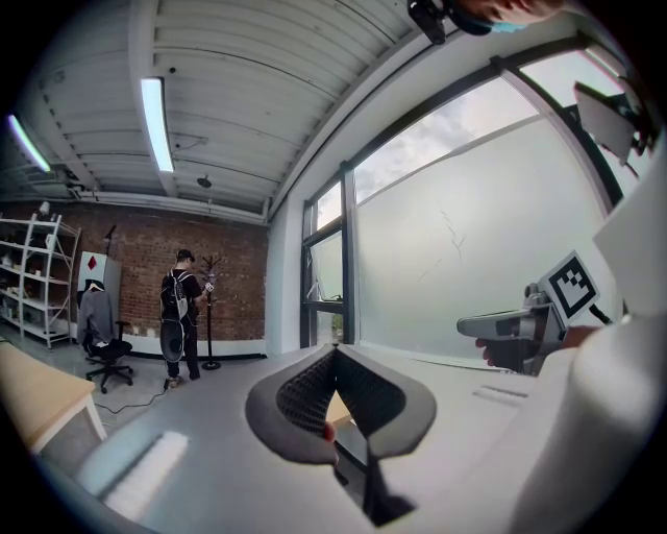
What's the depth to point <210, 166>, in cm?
About 171.1cm from the camera.
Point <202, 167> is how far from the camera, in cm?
I'd estimate 169.0cm.
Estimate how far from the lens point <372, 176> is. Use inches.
Approximately 54.0in.
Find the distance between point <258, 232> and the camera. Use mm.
Its depth is about 2956mm.
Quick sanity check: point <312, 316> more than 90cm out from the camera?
Yes
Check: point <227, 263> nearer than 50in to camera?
No
